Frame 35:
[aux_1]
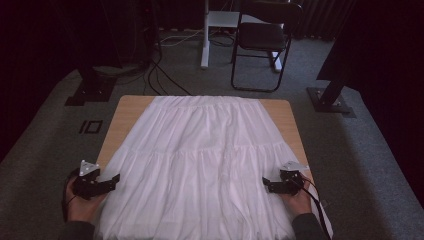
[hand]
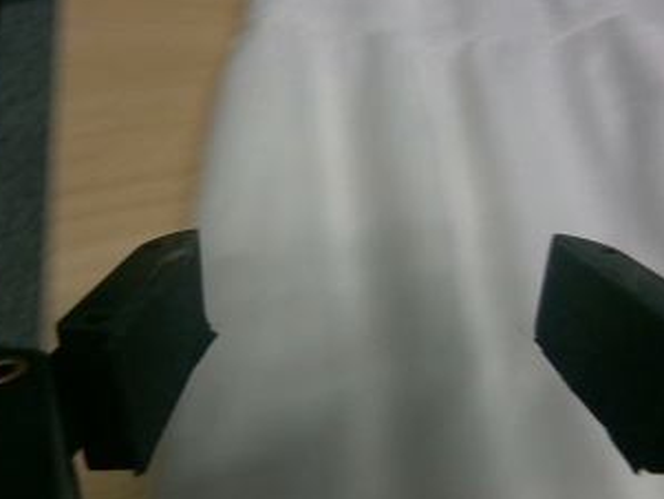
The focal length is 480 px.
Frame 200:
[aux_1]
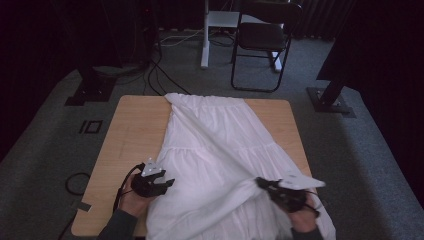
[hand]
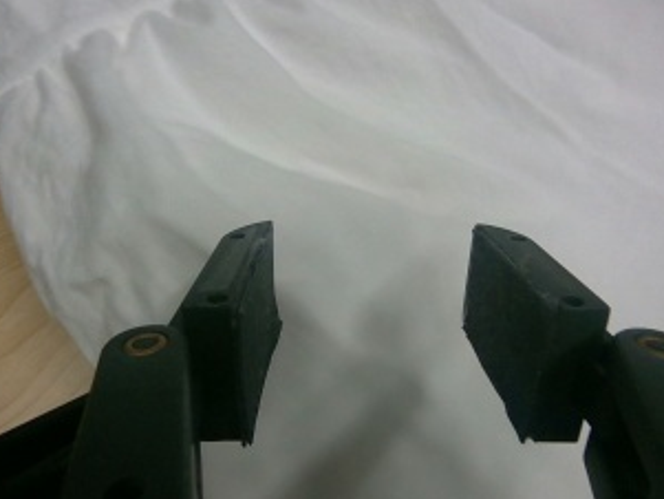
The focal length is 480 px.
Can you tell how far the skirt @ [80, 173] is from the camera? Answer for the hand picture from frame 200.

175mm

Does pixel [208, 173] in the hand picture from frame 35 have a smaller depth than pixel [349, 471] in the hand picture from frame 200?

no

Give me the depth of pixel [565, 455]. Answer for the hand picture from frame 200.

140mm

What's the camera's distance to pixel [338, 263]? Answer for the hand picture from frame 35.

149mm

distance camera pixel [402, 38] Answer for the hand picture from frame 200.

218mm

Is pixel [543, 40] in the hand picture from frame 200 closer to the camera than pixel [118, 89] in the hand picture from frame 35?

no

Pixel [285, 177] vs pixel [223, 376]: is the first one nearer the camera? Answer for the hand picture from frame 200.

no

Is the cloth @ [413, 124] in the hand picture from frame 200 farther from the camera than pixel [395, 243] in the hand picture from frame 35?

yes

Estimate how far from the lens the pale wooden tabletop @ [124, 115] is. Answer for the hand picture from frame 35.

178mm

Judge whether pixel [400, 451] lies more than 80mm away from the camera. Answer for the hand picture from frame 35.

yes

